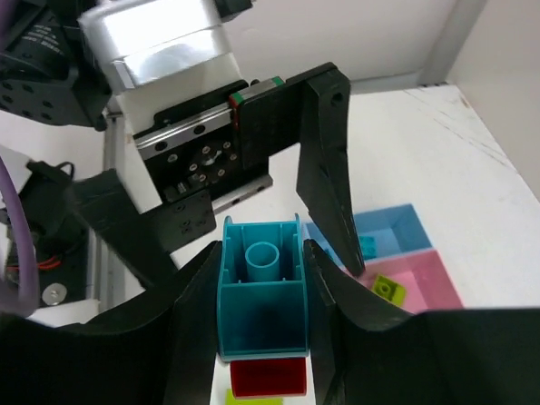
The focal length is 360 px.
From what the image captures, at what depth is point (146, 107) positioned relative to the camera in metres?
0.162

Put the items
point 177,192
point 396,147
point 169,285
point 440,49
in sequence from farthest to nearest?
point 440,49 → point 396,147 → point 177,192 → point 169,285

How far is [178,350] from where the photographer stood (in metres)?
0.077

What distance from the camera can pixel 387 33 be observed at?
740 mm

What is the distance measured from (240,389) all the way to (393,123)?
653mm

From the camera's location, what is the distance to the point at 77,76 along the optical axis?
0.725ft

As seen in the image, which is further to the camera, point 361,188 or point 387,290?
point 361,188

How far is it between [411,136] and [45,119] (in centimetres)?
60.9

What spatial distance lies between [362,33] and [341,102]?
24.91 inches

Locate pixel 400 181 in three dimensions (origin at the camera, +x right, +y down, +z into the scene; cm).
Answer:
(22.8, -3.7, 62.1)

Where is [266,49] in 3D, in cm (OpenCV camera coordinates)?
(-0.7, -30.3, 70.7)

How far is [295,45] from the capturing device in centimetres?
71.6

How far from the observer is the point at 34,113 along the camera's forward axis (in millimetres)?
245

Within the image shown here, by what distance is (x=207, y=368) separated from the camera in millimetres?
105

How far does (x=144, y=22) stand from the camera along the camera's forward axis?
11.6 cm

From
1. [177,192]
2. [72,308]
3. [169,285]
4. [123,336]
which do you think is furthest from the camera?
[72,308]

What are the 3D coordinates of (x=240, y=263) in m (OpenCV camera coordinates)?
(-0.012, 0.026, 0.153)

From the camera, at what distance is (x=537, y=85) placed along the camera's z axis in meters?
0.573

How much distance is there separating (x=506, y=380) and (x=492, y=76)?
0.791 m

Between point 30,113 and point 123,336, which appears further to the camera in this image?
point 30,113

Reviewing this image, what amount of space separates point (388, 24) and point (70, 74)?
2.241 ft

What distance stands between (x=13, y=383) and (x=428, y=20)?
34.65 inches

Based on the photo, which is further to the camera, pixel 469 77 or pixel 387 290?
pixel 469 77
